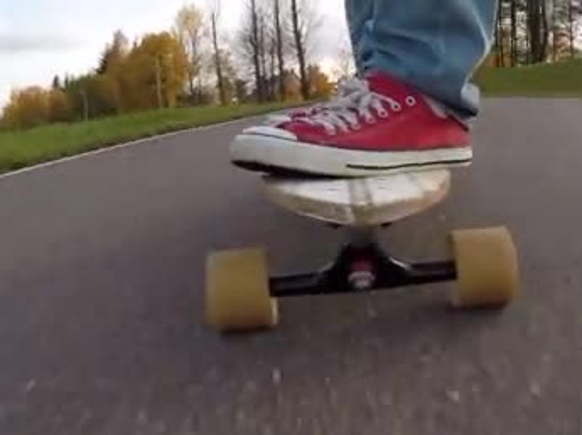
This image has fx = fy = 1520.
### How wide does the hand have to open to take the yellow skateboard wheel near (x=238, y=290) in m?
0.06 m

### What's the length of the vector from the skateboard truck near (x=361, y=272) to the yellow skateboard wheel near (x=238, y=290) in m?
0.12 m

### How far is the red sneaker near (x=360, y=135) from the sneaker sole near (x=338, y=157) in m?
0.04 m

